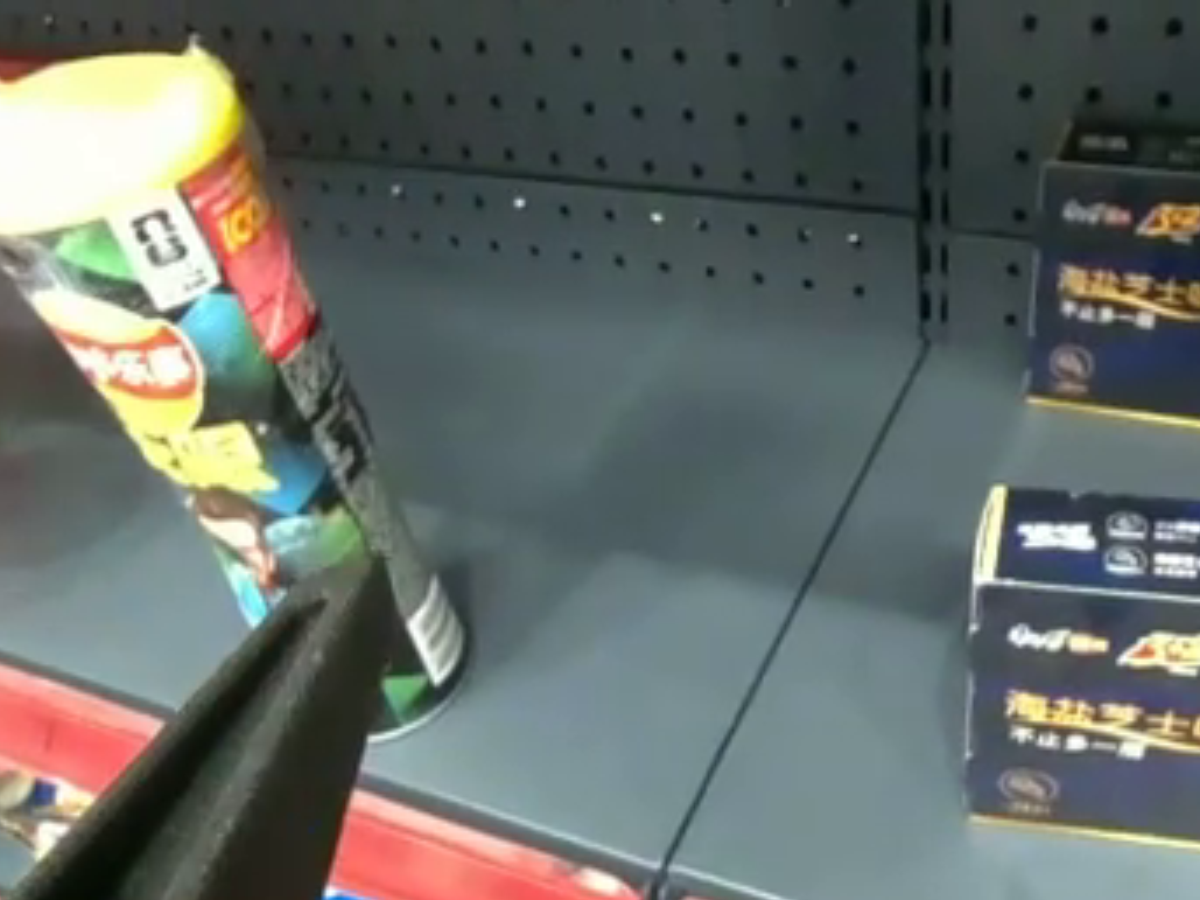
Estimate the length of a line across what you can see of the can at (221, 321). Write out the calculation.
True span ≈ 20.3 cm
Edge pixels: (39, 71), (463, 654)
Span in the image = √((463 - 39)² + (654 - 71)²) = 721 px
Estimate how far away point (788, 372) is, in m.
0.508
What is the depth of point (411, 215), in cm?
59.3
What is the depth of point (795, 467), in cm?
46.7
